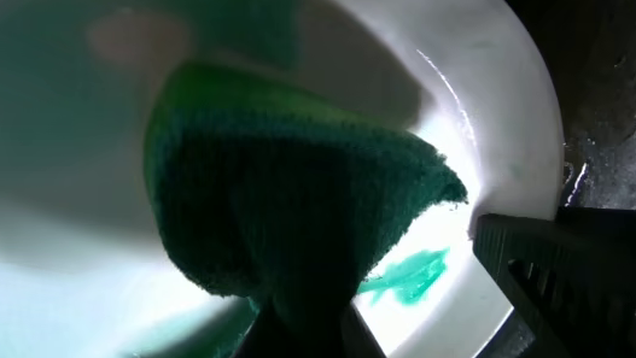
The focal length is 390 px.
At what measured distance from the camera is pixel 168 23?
3.02 inches

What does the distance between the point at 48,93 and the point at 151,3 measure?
0.03 metres

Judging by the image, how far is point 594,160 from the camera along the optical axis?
144 mm

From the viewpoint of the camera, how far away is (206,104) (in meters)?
0.09

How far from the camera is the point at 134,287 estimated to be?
0.11 m

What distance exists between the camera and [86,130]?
0.272 ft

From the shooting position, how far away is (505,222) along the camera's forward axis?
0.11 m

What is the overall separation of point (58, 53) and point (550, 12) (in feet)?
0.38

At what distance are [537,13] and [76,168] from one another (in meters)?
0.12

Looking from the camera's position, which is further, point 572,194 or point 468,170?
point 572,194

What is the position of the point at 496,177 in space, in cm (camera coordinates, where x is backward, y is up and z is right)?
(-12.5, 0.0, 5.7)

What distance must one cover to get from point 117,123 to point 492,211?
108 millimetres

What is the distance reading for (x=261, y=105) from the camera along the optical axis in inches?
3.43

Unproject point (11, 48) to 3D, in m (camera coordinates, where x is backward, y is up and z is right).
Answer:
(-0.069, 0.024, -0.056)

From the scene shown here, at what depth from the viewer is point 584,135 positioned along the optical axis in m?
0.13

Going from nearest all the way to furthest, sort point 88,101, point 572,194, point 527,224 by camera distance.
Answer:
point 88,101
point 527,224
point 572,194

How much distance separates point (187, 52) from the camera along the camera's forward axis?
82mm

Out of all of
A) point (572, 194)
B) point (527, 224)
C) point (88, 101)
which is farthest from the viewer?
point (572, 194)

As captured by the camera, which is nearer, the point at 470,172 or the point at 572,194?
the point at 470,172

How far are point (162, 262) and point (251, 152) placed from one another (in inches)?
1.70

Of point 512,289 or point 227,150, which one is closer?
point 227,150

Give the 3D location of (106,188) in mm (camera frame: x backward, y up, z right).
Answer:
(-91, -2, -50)

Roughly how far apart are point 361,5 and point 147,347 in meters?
0.12
